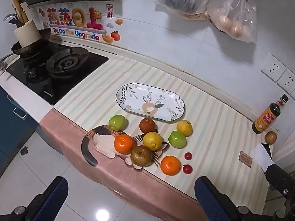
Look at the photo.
Q1. For the green apple at (117, 122), is its width over 3 centimetres? True or false?
A1. true

Q2. Jaw opening for the brown pear at (141, 155)?
A2. 6.6 centimetres

Q3. What's the camera's distance to the striped cloth at (217, 122)?
A3. 58.2 centimetres

Q4. Identify the one closer to the camera: the green apple at (117, 122) or the oval flowered plate at (127, 94).
A4. the green apple

Q5. Which lies at the greater depth: the cat-shaped mat at (102, 141) or the brown pear at (141, 155)?
A5. the cat-shaped mat

